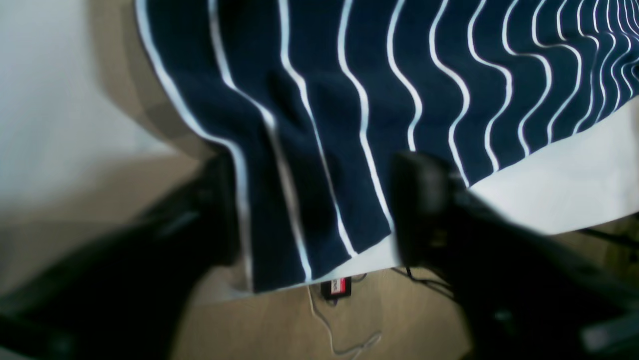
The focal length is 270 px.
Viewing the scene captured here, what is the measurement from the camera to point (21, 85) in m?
0.075

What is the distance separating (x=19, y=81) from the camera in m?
0.075

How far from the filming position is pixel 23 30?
0.073 m

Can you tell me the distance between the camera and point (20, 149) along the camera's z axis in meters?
0.078

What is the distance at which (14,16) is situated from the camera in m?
0.072

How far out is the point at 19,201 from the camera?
8.0 centimetres
